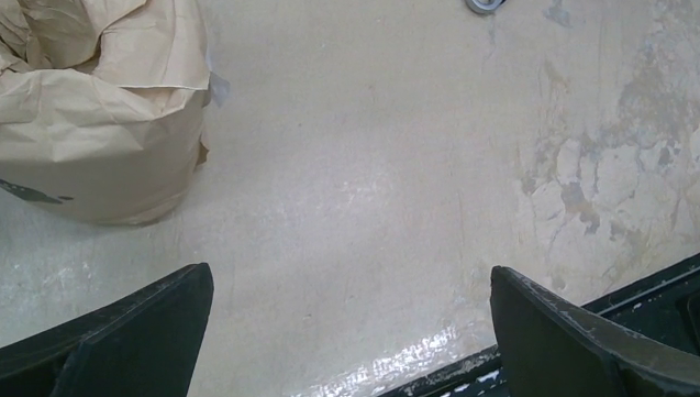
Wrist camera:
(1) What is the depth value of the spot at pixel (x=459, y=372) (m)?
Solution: 0.327
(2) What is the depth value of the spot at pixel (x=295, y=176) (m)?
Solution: 0.315
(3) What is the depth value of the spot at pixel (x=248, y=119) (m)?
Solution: 0.311
